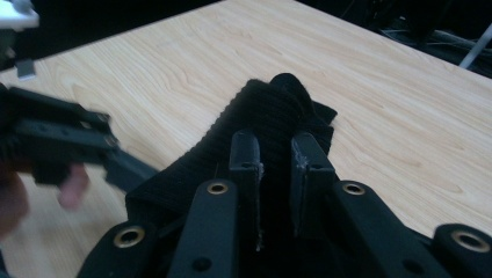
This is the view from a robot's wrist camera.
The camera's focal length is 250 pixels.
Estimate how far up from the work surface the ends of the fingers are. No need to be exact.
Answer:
roughly 13 centimetres
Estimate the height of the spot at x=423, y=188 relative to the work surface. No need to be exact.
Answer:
roughly 0 centimetres
